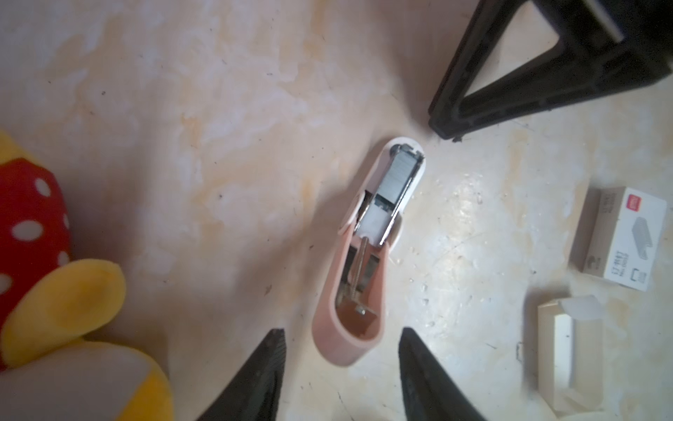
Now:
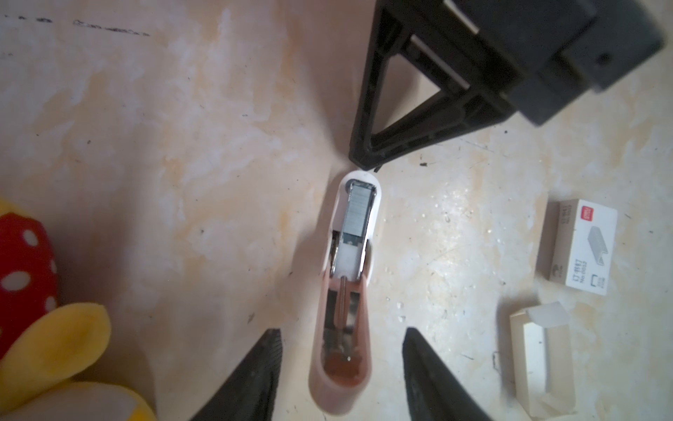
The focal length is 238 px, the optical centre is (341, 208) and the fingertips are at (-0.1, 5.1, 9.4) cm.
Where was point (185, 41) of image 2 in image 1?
out of view
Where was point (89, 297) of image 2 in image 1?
[103, 256]
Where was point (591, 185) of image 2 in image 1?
[636, 174]
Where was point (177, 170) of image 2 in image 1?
[196, 130]
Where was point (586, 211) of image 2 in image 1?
[633, 200]
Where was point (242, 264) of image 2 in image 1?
[261, 233]
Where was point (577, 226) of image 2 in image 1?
[621, 216]
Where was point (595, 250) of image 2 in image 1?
[638, 242]
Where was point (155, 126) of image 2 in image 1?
[173, 80]
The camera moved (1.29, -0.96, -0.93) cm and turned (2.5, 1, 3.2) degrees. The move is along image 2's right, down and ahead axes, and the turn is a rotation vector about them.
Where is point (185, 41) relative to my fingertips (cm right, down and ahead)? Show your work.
Match in image 1: out of view, so can't triangulate
Depth by eye ≈ 14.8 cm
Right of the camera ≈ -9.8 cm
Down from the camera ≈ -9.7 cm
Offset = (right, down, depth) − fingertips = (-9.8, -9.7, 14.8) − (-0.1, 5.1, 9.4) = (-9.7, -14.8, 5.4) cm
Between the fingers? no
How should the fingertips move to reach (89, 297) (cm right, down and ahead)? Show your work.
Match in image 1: (103, 256)
Lens distortion: small, but non-square pixels can throw off triangulation
Depth by eye ≈ 13.8 cm
Right of the camera ≈ -14.7 cm
Down from the camera ≈ 4.9 cm
Offset = (right, down, depth) − fingertips = (-14.7, 4.9, 13.8) − (-0.1, 5.1, 9.4) = (-14.6, -0.2, 4.4) cm
Between the fingers? no
